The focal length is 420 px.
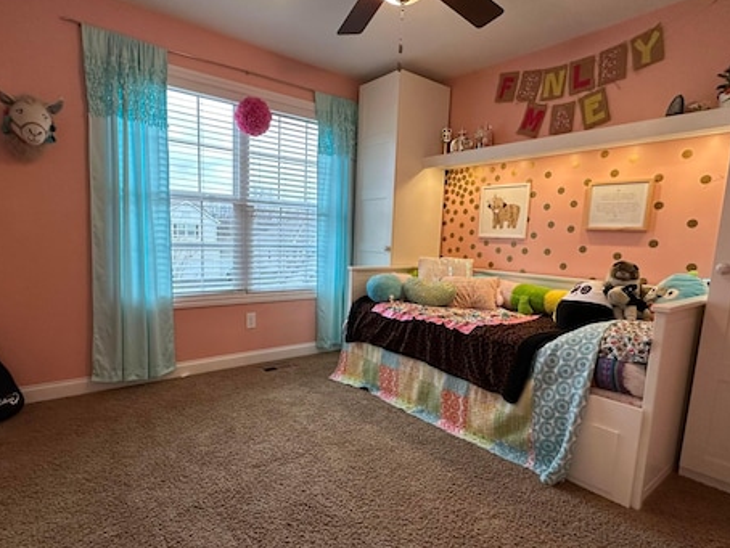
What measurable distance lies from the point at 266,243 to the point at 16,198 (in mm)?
1562

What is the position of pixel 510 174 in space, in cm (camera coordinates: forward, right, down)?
(328, 109, -74)

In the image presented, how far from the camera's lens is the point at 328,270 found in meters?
3.68

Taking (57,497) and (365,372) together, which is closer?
(57,497)

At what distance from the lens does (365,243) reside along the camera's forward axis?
3709 millimetres

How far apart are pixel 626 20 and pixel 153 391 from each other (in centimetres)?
371

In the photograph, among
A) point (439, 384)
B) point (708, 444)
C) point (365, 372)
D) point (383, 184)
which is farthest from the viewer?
point (383, 184)

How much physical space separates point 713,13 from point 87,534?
3.73 metres

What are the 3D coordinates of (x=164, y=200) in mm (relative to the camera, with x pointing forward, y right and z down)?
(2785, -1324, -480)

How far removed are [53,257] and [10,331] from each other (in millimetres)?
480

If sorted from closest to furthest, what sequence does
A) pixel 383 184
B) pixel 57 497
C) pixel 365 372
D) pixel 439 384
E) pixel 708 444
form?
pixel 57 497, pixel 708 444, pixel 439 384, pixel 365 372, pixel 383 184

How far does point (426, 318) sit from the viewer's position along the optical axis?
2568 mm

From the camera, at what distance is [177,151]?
2.89 meters

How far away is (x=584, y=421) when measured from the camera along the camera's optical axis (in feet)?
5.92

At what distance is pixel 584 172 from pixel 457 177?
103 centimetres

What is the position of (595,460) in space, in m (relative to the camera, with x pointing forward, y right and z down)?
(1.77, 0.96, 0.79)

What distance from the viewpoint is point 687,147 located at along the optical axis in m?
2.49

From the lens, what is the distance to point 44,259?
7.97 feet

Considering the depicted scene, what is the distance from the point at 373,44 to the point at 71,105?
6.45 feet

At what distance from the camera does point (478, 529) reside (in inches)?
59.2

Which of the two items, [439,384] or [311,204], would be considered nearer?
[439,384]

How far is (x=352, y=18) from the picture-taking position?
2.16 m

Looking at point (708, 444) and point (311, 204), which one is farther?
point (311, 204)
